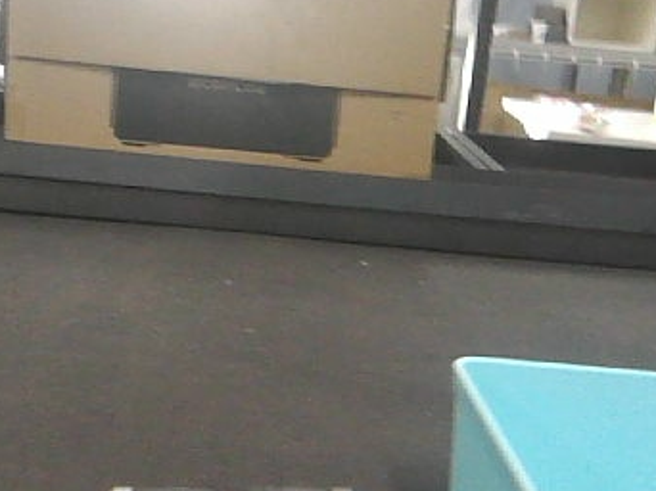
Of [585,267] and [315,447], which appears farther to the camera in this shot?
[585,267]

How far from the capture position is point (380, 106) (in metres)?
1.023

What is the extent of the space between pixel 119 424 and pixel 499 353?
0.334m

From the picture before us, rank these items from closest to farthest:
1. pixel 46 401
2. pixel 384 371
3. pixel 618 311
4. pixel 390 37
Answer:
pixel 46 401, pixel 384 371, pixel 618 311, pixel 390 37

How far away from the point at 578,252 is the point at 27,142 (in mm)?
593

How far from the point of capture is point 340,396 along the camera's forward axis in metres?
0.676

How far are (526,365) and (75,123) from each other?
623 mm

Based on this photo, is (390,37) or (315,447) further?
(390,37)

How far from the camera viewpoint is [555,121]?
2.310 meters

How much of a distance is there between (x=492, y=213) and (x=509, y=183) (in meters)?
0.230

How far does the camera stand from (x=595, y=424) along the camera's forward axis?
52.7cm

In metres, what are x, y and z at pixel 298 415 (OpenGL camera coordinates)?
(-0.020, -0.114, -0.638)

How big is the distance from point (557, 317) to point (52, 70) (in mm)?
553

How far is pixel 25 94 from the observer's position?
967 millimetres

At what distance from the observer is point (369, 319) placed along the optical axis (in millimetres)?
827

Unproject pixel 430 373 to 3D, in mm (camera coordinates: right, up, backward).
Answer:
(77, -97, -735)

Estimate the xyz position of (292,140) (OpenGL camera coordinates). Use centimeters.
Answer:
(-3.8, 11.1, -101.8)

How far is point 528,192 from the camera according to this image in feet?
3.367

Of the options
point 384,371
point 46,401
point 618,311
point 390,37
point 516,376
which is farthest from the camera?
point 390,37

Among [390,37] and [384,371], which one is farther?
[390,37]

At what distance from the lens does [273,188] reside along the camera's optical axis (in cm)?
100.4

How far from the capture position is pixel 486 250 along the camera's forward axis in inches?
41.24

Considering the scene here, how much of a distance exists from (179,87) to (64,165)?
0.146 metres
